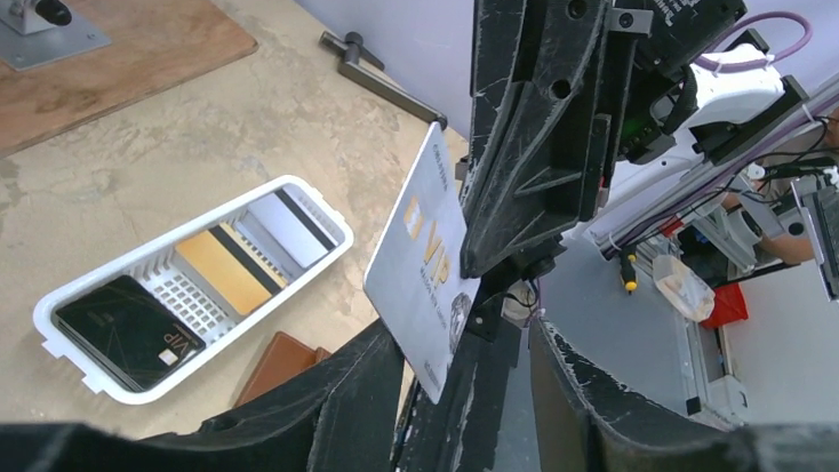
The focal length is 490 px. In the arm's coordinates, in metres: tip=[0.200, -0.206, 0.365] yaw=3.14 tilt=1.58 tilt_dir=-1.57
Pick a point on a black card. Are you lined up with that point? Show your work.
Black card: pixel (121, 325)
Spot straight below the gripper: (437, 344)
Offset right in the image: about -0.101 m
Offset up in the image: about 0.122 m
Image right, in the arm's axes = (cos(yaw), sin(yaw)) = (cos(3.14), sin(3.14)) = (-1.000, 0.002)
Image up, in the arm's axes = (-sin(yaw), cos(yaw)) = (-0.002, -1.000)
Move = offset right * image right + offset up * image up = -0.101 * (-1.000, 0.002) + 0.122 * (-0.002, -1.000) = (0.101, -0.122) m
Goal = tip + move = (0.200, -0.206) + (0.101, -0.122) = (0.301, -0.328) m
Length of the move = sqrt(0.101^2 + (-0.122)^2) = 0.158 m
Lined up (within 0.02 m)? 0.158 >= 0.02, so no
